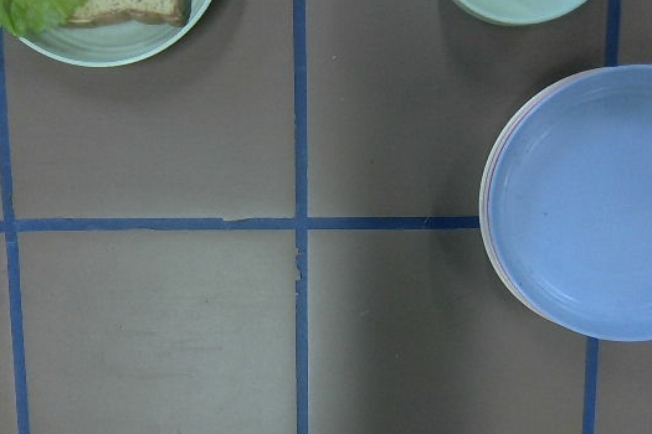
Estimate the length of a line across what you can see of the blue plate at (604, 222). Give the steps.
Real size: about 20.0 cm
Edges: (601, 70), (601, 337)
Size in the image = 337 - 70 = 267 px
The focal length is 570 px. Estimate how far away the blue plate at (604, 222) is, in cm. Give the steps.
Depth = focal length * real size / size in the image = 570 * 20.0 / 267 = 42.7 cm
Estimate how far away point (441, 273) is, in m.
0.475
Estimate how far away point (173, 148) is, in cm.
46.7
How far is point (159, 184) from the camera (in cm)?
47.1
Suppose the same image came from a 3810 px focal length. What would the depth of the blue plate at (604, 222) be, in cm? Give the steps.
Depth = focal length * real size / size in the image = 3810 * 20.0 / 267 = 285.4 cm
